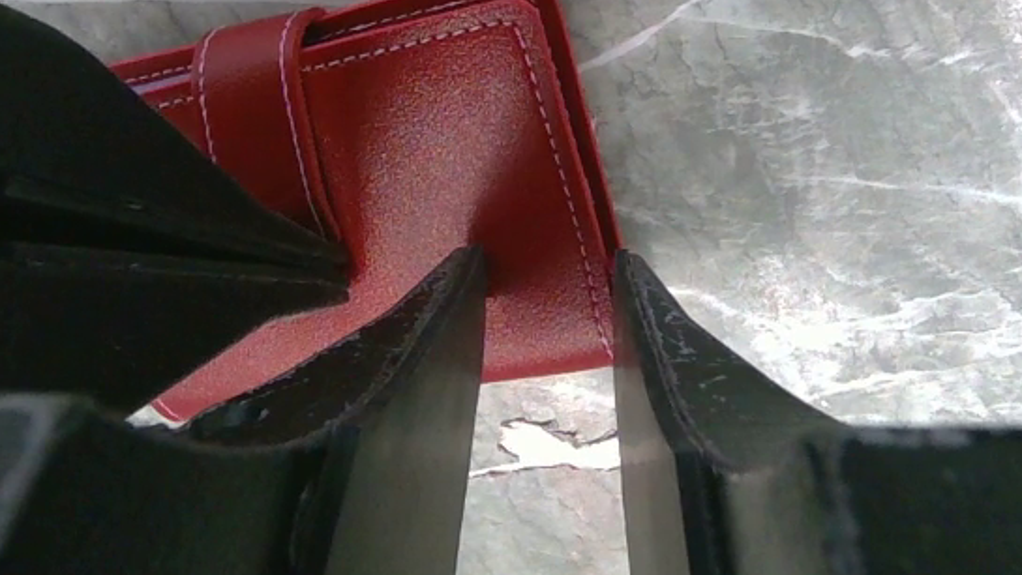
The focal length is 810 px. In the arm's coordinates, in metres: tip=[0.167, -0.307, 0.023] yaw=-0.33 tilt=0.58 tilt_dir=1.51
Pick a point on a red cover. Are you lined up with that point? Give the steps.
Red cover: pixel (389, 113)
Spot straight below the gripper: (552, 263)
Offset right in the image ≈ -0.029 m
Offset up in the image ≈ 0.028 m
Image right, in the arm's axes = (cos(yaw), sin(yaw)) = (cos(-0.33), sin(-0.33)) = (0.946, -0.324)
Image up, in the arm's axes = (-sin(yaw), cos(yaw)) = (0.324, 0.946)
Move = offset right · image right + offset up · image up = -0.029 · (0.946, -0.324) + 0.028 · (0.324, 0.946) = (-0.018, 0.036) m
Goal = tip + move = (0.167, -0.307) + (-0.018, 0.036) = (0.149, -0.271) m
Distance to move = √((-0.018)² + 0.036²) = 0.040 m
Lined up (within 0.02 m)? 0.040 ≥ 0.02, so no
